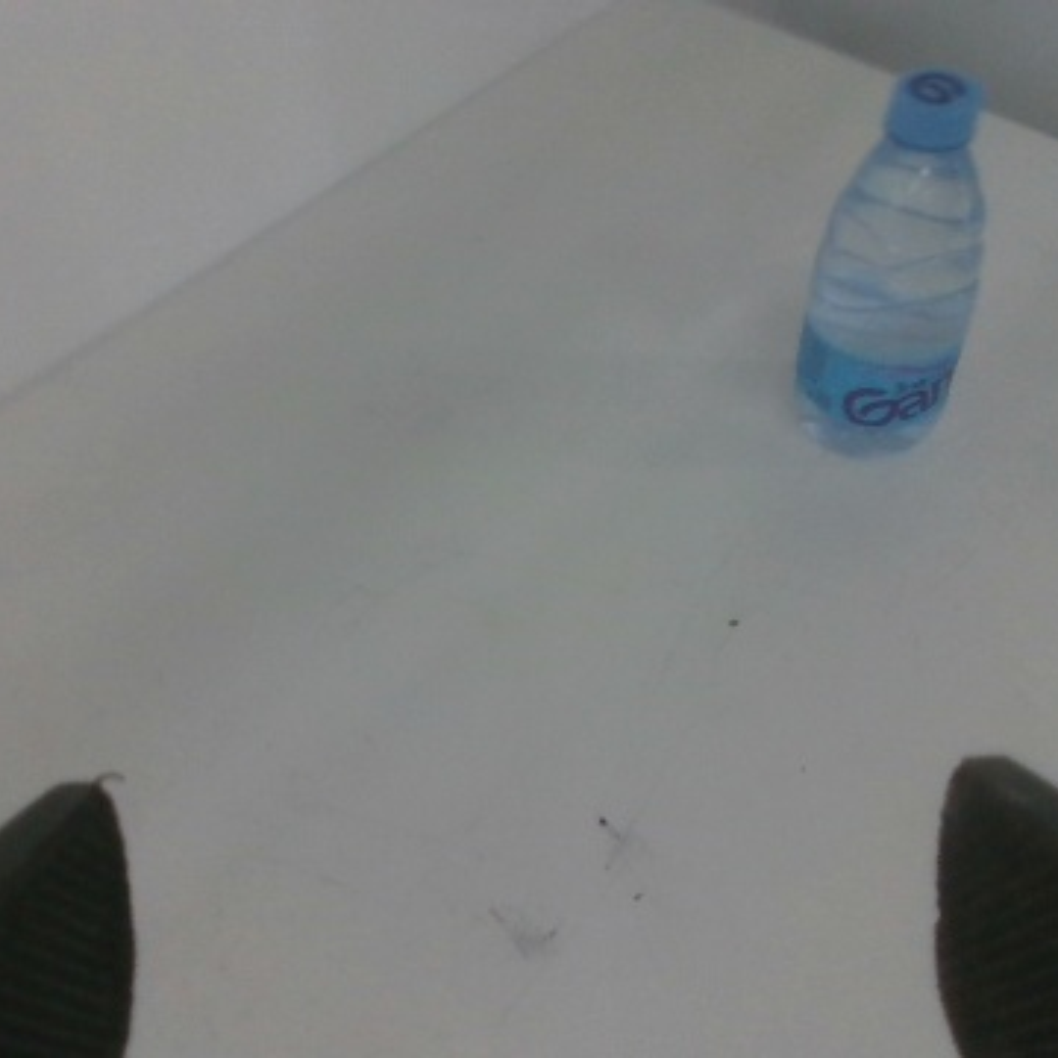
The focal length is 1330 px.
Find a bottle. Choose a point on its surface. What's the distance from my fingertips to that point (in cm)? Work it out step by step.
Where the fingertips would meet: pixel (534, 875), depth ≈ 11.9 cm
Bottle: pixel (903, 245), depth ≈ 49.1 cm
Forward = object depth - fingertip depth = 49.1 - 11.9 = 37.2 cm
Right of the fingertips ≈ 14.8 cm
Down from the fingertips ≈ -13.5 cm
Straight-line distance = √(forward² + right² + down²) = √(37.2² + 14.8² + (-13.5)²) = 42.3 cm
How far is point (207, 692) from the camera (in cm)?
53.8
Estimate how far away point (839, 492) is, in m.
0.574
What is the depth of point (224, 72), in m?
0.632
